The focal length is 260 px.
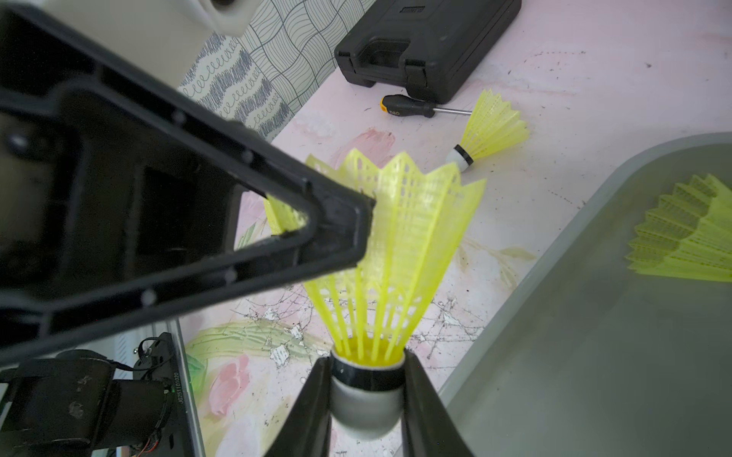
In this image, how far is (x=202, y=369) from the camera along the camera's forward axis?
13.48 inches

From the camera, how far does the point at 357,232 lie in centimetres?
6.2

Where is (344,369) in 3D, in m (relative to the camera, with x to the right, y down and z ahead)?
(-0.005, 0.040, 0.076)

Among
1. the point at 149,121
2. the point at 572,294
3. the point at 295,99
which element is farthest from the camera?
the point at 295,99

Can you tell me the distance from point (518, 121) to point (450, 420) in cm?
26.5

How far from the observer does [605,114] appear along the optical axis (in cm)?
25.4

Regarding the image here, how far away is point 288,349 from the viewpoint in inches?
11.71

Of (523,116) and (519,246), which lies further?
(523,116)

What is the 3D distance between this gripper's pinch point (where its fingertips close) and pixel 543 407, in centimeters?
16.8

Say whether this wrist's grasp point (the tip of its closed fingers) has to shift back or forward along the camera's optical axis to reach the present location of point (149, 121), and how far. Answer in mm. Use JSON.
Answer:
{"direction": "back", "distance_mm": 41}

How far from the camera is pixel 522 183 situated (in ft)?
0.856

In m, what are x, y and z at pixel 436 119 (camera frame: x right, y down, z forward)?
(0.102, -0.134, 0.352)

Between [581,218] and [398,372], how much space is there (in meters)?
0.168

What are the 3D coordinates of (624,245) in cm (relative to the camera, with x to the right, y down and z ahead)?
(20.3, 1.6, 19.8)

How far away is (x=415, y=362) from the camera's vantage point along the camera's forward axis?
0.287 ft

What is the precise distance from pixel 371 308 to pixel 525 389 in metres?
0.182

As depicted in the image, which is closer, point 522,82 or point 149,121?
point 149,121

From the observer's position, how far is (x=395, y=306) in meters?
0.076

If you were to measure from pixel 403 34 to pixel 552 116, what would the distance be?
8.79 inches

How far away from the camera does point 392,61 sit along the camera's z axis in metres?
0.383

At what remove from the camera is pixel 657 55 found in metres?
0.257

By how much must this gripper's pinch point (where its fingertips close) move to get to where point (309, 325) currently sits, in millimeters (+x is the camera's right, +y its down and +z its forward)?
(-62, 60, 204)

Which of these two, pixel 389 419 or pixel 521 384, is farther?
pixel 521 384

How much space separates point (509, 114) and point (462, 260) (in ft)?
0.459

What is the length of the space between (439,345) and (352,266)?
0.670 ft

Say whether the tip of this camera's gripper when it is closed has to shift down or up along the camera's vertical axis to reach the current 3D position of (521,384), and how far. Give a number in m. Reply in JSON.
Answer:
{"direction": "down", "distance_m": 0.061}

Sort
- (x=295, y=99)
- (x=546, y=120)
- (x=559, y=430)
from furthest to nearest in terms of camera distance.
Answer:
(x=295, y=99)
(x=546, y=120)
(x=559, y=430)
